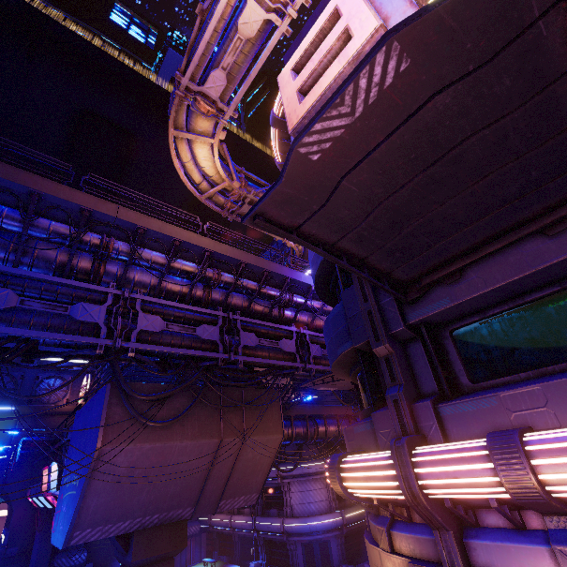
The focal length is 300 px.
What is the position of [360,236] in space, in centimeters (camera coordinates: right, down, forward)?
(132, -81, 520)

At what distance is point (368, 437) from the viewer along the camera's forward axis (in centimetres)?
668

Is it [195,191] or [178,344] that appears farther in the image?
[195,191]

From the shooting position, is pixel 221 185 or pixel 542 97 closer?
pixel 542 97

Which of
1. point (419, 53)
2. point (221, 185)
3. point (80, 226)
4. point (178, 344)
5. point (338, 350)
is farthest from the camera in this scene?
point (221, 185)

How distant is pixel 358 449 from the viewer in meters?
7.07

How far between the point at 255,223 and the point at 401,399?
4.48 meters

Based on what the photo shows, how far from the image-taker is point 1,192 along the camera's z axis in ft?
33.3

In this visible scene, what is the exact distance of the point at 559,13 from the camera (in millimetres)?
2754

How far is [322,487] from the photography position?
30.3m

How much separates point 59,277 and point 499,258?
44.5 ft

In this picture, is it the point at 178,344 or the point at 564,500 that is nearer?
the point at 564,500

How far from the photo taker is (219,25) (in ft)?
38.1

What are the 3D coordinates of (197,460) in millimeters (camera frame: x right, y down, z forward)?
(-4415, 9051, 15170)

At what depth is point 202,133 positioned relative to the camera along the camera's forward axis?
1522cm

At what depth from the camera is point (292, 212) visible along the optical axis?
14.6ft

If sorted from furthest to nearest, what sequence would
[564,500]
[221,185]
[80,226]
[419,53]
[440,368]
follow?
[221,185] → [80,226] → [440,368] → [564,500] → [419,53]

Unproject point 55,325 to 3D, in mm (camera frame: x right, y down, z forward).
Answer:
(-8283, 1534, 10786)

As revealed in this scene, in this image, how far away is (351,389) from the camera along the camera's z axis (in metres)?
17.1

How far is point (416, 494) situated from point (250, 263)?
12231mm

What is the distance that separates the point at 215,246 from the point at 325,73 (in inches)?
336

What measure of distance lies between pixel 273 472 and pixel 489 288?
109ft

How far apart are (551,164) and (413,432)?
4.85 m
